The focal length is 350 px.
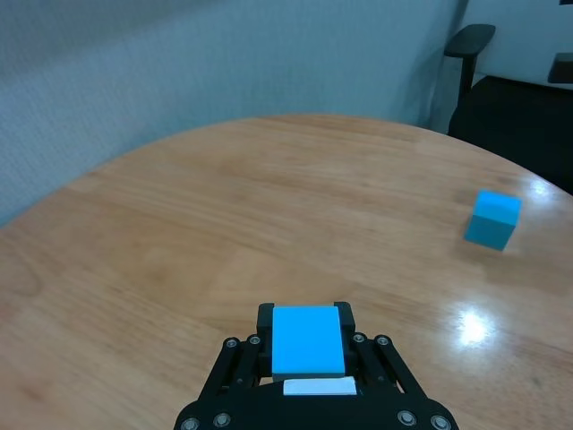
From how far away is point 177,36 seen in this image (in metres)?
0.434

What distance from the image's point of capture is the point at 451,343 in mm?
228

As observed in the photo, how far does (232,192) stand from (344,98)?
1.753 ft

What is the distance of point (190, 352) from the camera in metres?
0.243

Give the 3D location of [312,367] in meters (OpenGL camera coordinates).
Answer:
(0.012, -0.058, -0.136)

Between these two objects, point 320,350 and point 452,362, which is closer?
point 320,350

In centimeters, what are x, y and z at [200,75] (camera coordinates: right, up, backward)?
(-11.2, 19.7, -48.2)

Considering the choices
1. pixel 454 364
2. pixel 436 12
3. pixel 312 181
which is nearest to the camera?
pixel 454 364

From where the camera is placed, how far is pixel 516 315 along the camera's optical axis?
23.7 centimetres

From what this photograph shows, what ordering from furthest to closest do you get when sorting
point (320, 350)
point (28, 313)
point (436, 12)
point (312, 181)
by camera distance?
point (436, 12), point (312, 181), point (28, 313), point (320, 350)

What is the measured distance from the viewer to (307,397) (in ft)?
0.339

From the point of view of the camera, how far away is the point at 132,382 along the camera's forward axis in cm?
23.2

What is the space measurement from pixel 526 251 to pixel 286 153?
24.6 centimetres

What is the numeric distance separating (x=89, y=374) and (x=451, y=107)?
4.466 ft

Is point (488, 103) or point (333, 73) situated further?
point (488, 103)

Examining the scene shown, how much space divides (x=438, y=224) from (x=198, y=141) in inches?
11.43

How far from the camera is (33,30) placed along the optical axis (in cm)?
32.5

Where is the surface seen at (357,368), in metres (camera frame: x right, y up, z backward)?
(0.031, -0.061, -0.142)

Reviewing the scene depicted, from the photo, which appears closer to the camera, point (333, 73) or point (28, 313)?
point (28, 313)

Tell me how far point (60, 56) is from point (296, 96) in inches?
15.94

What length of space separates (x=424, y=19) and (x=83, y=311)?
41.43 inches

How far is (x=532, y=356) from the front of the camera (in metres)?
0.217

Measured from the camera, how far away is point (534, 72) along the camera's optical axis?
103.9 cm
